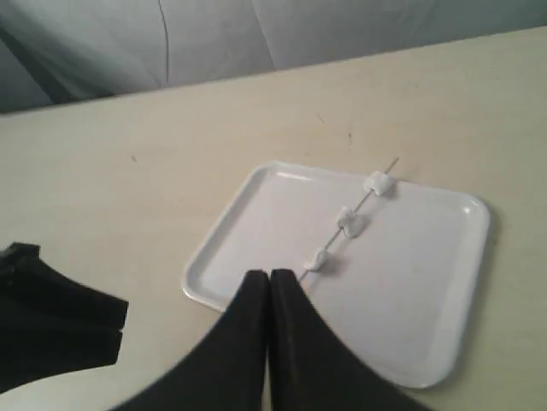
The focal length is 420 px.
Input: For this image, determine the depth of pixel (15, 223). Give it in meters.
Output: Looks like 0.589 m.
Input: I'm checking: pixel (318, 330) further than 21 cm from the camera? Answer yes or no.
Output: No.
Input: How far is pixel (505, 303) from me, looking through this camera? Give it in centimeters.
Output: Estimated at 34.2 cm.
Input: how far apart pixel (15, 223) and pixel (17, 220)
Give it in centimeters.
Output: About 0.6 cm apart.
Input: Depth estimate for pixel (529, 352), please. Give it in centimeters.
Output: Maybe 31.4 cm.
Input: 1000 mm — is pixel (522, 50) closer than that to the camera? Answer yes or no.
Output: Yes.
